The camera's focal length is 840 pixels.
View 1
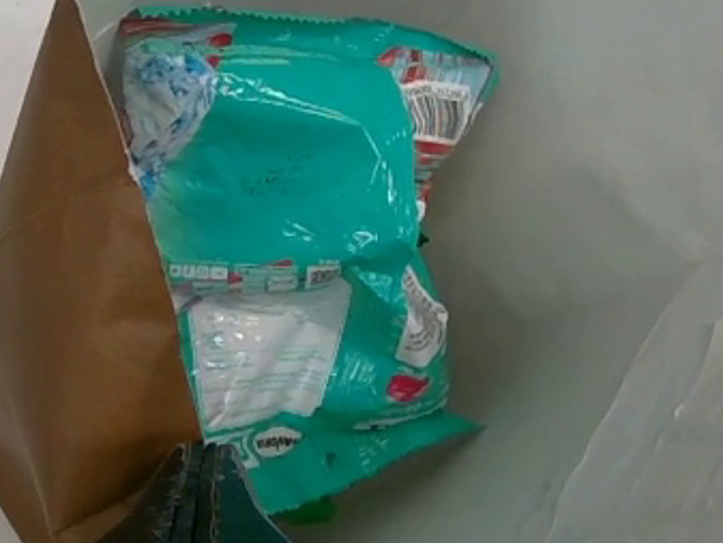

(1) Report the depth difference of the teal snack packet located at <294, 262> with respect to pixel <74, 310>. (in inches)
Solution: 3.0
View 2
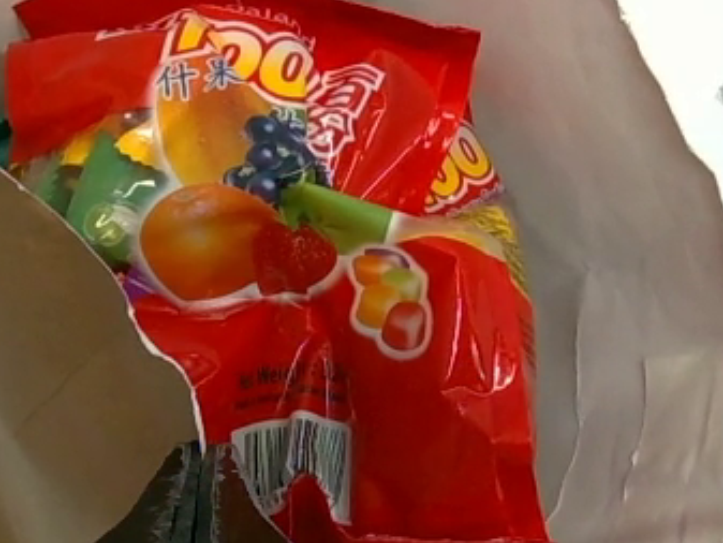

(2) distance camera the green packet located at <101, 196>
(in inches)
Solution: 7.1
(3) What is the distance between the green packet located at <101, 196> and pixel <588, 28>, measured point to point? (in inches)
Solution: 5.2
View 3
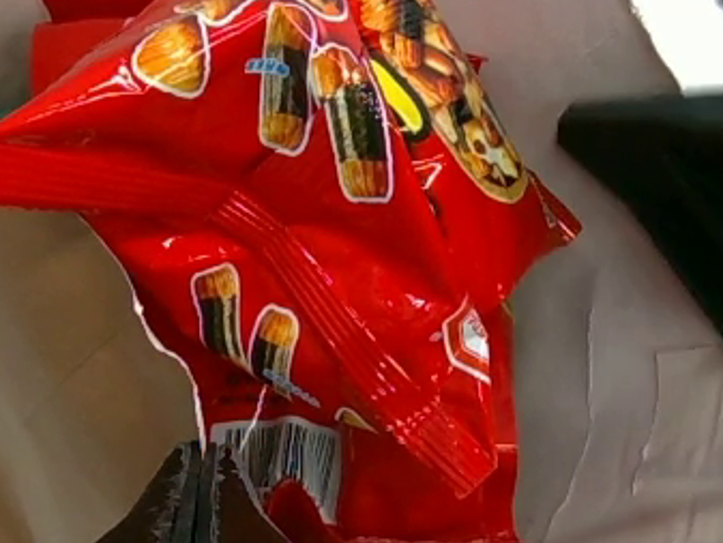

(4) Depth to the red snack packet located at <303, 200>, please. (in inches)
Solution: 5.9
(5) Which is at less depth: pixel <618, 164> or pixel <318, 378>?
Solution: pixel <318, 378>
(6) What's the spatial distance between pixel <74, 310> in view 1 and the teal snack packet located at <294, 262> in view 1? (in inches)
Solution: 3.3
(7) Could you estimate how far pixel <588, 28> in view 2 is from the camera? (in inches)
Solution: 8.9
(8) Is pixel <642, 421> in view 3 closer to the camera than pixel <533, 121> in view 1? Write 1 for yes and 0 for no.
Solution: 1
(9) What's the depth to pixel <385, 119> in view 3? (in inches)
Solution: 6.1
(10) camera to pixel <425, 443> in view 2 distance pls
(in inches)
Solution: 7.2
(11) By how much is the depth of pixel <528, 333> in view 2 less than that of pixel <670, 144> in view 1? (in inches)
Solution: 2.1
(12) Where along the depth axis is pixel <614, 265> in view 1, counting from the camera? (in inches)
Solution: 11.0
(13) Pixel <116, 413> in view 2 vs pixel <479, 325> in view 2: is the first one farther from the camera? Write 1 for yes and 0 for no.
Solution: 0
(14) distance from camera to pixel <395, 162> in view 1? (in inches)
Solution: 9.0
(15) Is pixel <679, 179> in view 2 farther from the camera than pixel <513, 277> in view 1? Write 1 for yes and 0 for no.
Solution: 0
